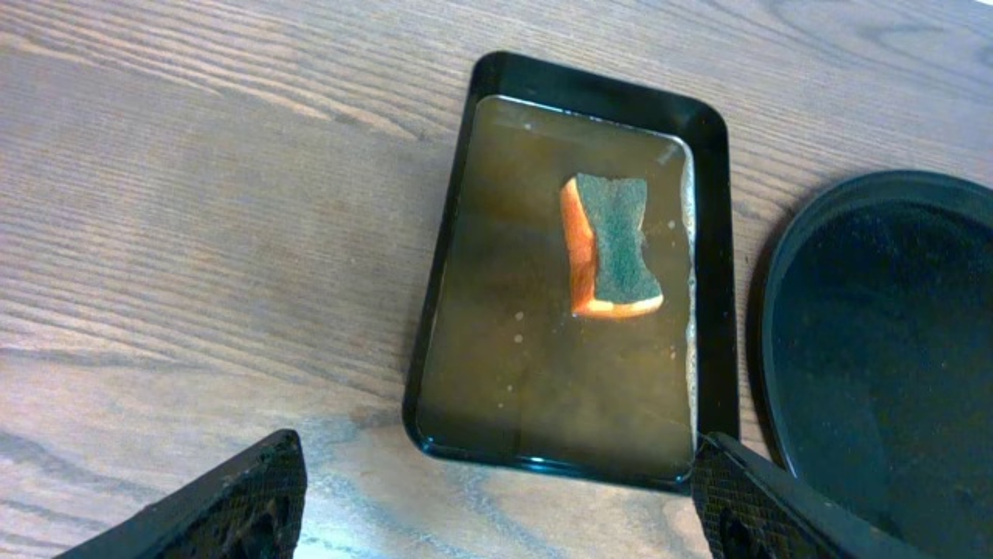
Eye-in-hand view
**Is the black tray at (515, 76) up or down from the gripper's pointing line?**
up

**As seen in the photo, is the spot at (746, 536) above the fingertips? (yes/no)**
no

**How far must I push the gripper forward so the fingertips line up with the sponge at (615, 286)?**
20.4 centimeters

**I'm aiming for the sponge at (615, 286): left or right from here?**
right

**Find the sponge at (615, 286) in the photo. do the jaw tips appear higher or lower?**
lower

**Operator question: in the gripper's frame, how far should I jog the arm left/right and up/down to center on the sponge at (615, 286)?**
7.0 centimeters to the right; 6.7 centimeters down

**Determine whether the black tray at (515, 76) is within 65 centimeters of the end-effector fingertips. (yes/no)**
yes

